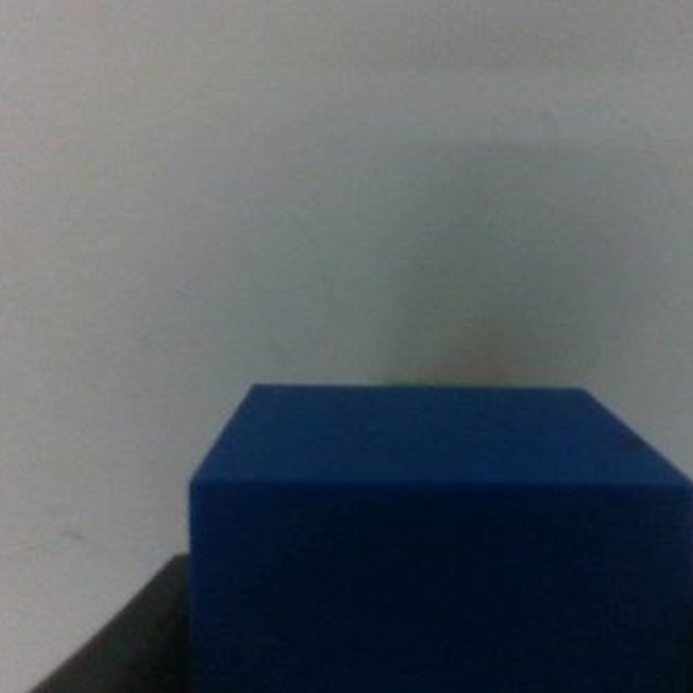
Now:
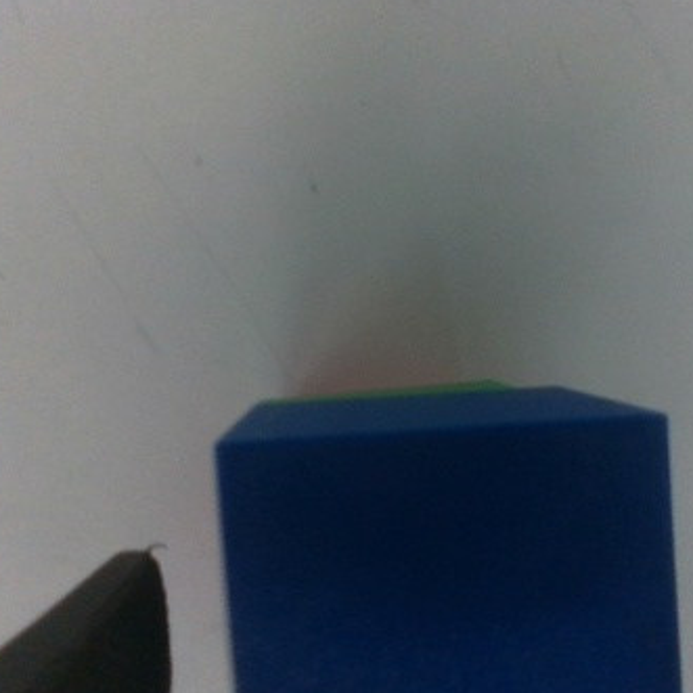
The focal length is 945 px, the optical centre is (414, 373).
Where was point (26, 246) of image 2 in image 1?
[206, 251]
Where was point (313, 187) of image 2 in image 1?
[426, 242]
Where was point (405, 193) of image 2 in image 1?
[494, 257]
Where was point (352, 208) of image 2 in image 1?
[453, 262]
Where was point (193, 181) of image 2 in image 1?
[338, 224]
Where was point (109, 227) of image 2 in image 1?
[270, 247]
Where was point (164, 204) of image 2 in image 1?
[314, 237]
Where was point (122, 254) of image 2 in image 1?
[276, 269]
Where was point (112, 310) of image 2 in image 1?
[260, 309]
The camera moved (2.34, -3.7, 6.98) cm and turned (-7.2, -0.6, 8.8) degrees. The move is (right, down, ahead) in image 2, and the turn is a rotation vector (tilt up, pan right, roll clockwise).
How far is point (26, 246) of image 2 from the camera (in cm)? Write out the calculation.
Same point in image 1: (206, 251)
Lens distortion: small
With the camera's turn undone = (206, 251) rotated by (7.2, 0.6, -8.8) degrees = (186, 162)
Disparity in x = 186 - 26 = 160 px
Pixels from centre = 186 - 414 = -228 px
Depth = (focal length × move right - pixels from centre × move ahead) / disparity = (945 × 2.34 - (-228) × 6.98) / 160 = (2211.3 - (-1591.44)) / 160 = 3802.74 / 160 = 23.8 cm
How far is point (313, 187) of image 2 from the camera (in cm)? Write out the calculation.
Same point in image 1: (426, 242)
Lens distortion: small
With the camera's turn undone = (426, 242) rotated by (7.2, 0.6, -8.8) degrees = (406, 118)
Disparity in x = 406 - 313 = 93 px
Pixels from centre = 406 - 414 = -8 px
Depth = (focal length × move right - pixels from centre × move ahead) / disparity = (945 × 2.34 - (-8) × 6.98) / 93 = (2211.3 - (-55.84)) / 93 = 2267.14 / 93 = 24.4 cm
